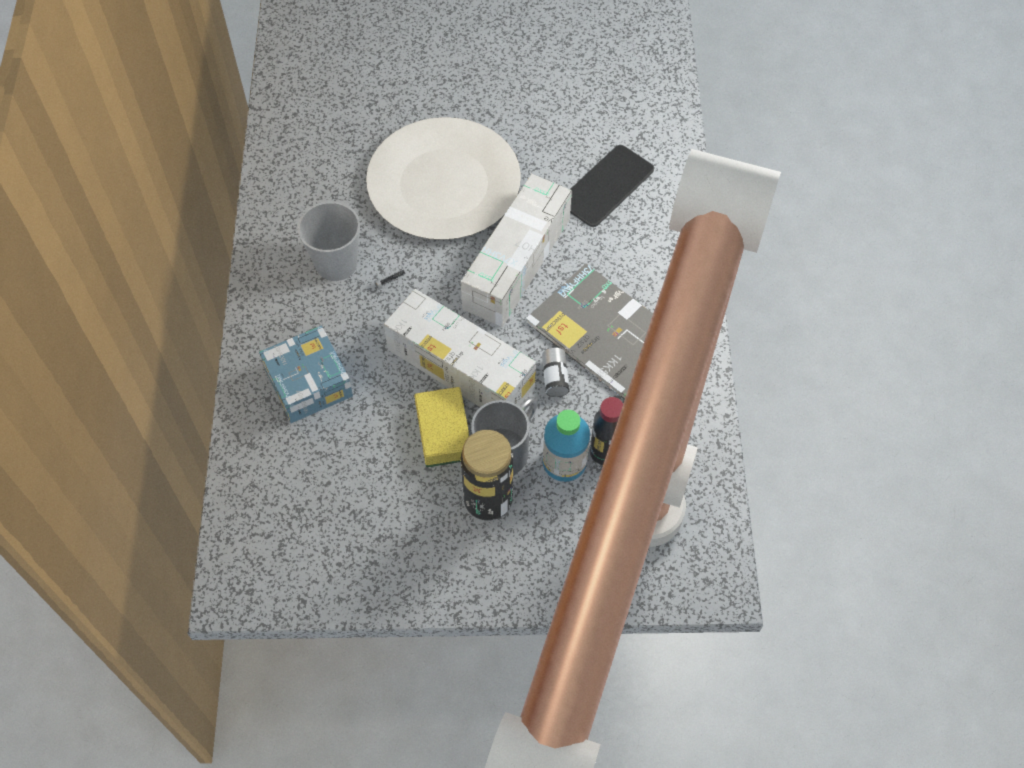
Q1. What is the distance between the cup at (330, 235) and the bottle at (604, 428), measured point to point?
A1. Around 1.7 feet

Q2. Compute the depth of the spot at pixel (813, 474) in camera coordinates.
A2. Around 8.0 feet

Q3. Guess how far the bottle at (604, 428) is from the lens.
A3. Around 5.2 feet

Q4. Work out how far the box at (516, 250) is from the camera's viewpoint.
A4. Around 5.8 feet

